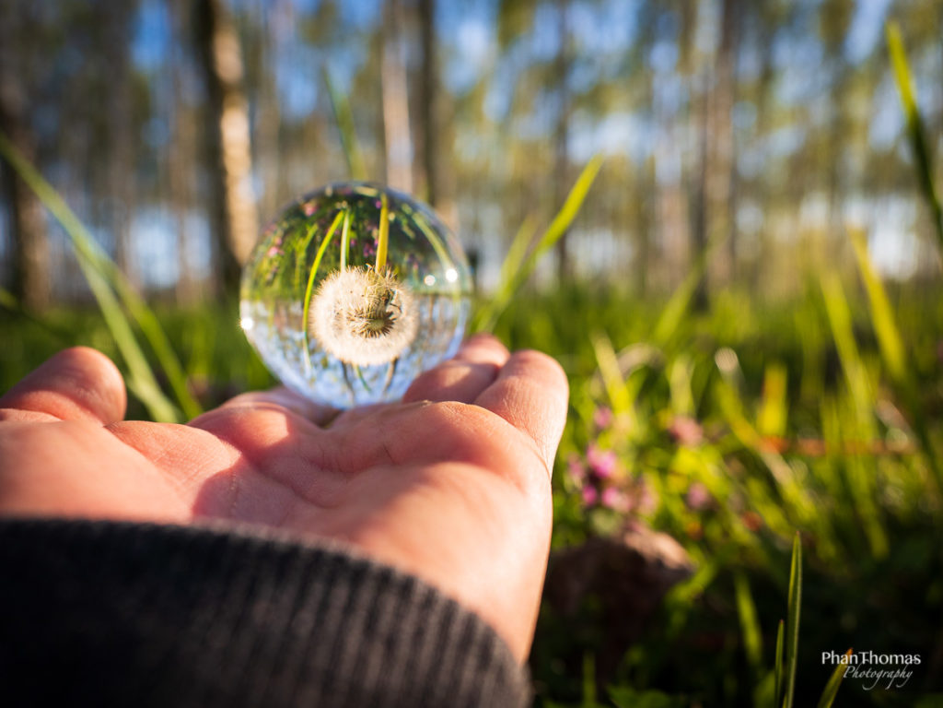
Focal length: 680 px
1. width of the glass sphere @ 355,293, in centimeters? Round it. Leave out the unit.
6
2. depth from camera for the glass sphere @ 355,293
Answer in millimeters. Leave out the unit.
164
